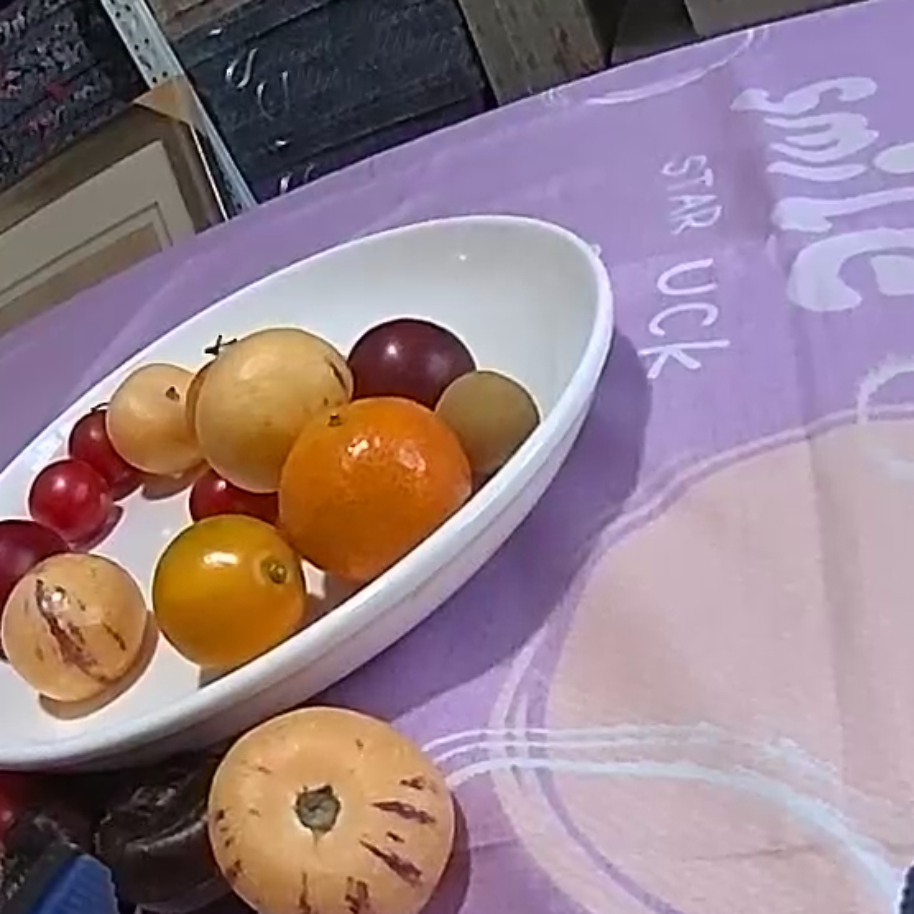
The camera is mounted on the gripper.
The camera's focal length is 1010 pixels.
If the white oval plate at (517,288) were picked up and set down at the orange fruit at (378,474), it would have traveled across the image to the left.
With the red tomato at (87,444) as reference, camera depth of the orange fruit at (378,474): closer.
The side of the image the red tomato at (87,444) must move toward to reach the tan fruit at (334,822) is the right.
